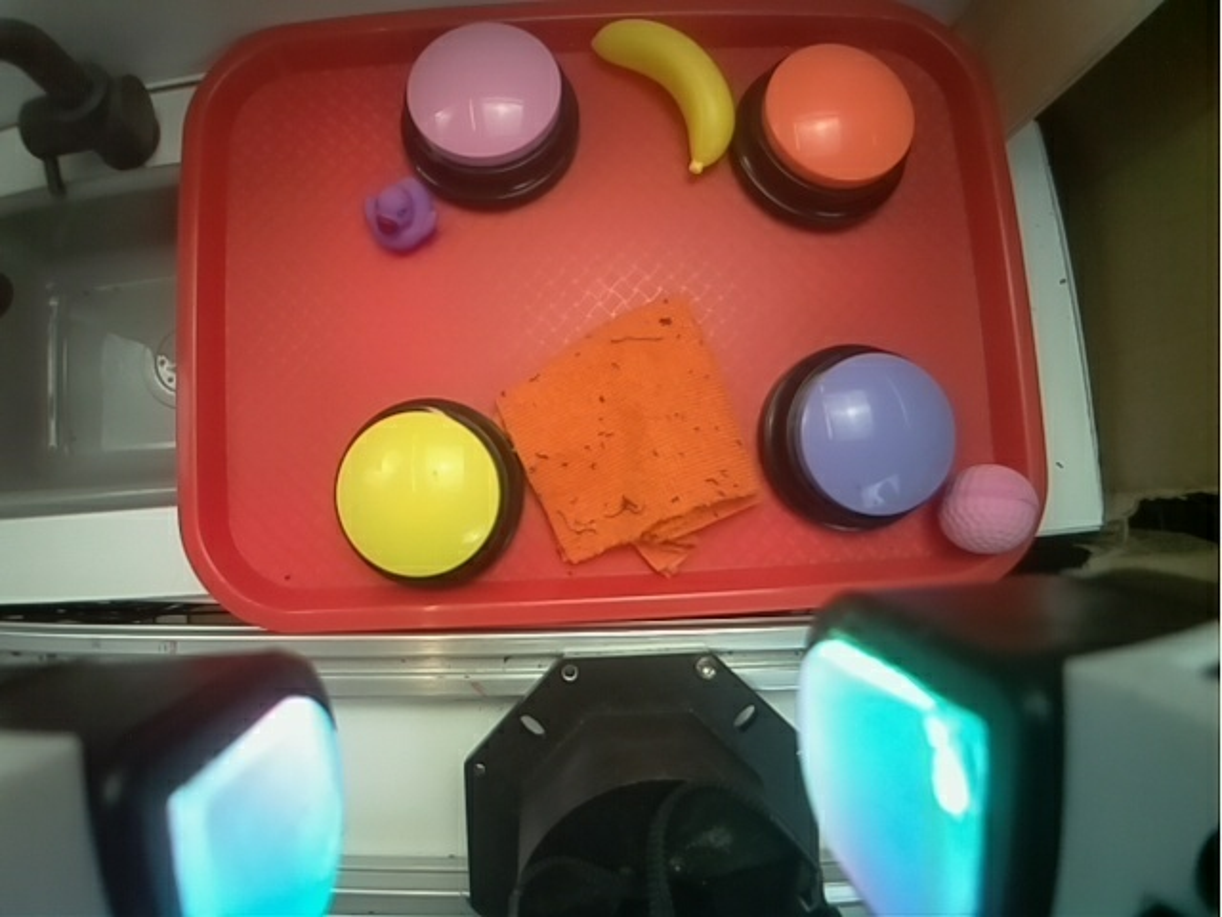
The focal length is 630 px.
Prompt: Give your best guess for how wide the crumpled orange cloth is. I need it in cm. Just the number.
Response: 9.8

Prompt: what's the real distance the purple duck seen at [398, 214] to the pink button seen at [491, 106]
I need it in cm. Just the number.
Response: 6.6

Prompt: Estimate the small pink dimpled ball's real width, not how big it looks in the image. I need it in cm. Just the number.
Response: 4.2

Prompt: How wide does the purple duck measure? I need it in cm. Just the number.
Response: 3.4

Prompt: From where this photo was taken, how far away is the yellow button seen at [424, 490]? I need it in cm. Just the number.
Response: 25.5

